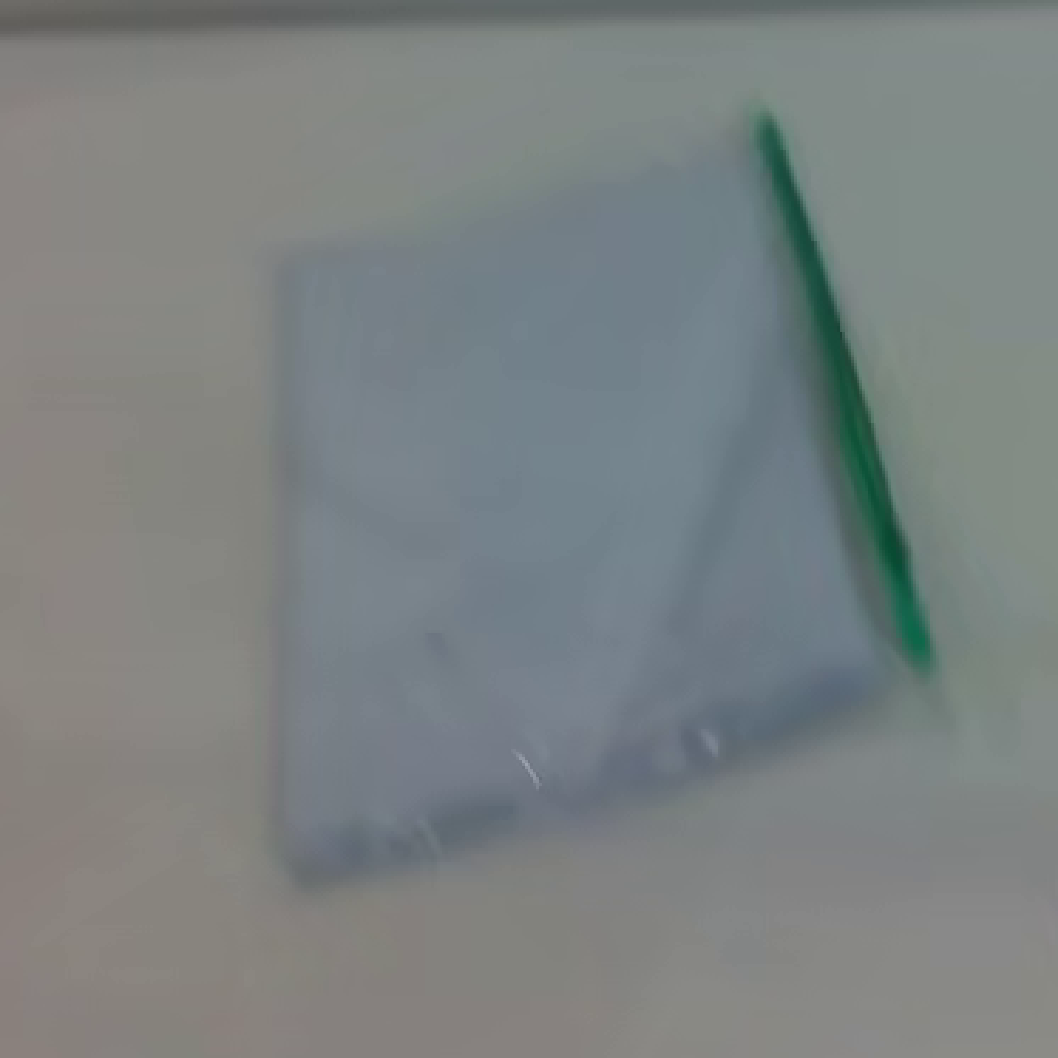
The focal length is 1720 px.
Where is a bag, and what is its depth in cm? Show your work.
Position in the image: (548, 492)
Opposite edges: (281, 581), (840, 423)
Size in pixels = sqrt((840 - 281)^2 + (581 - 423)^2) = 581 px
Actual size ≈ 18.6 cm
Depth = focal length * actual size / size in pixels = 1720 * 18.6 / 581 = 55.1 cm
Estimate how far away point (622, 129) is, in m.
0.646
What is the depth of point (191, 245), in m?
0.649
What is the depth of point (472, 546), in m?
0.553
